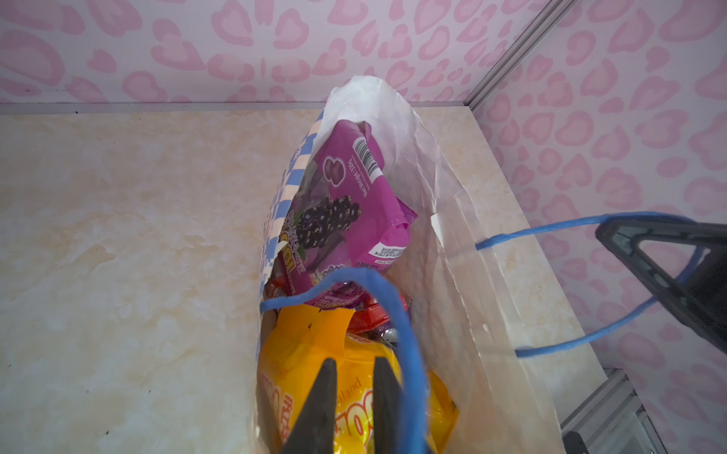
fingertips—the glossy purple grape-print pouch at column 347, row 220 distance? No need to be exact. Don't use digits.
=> five inches
